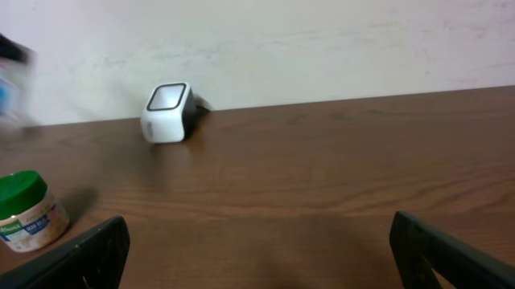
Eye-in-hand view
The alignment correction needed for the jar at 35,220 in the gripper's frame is 26.0 centimetres to the left and 13.8 centimetres down.
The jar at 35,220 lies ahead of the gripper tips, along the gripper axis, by 16.6 centimetres.
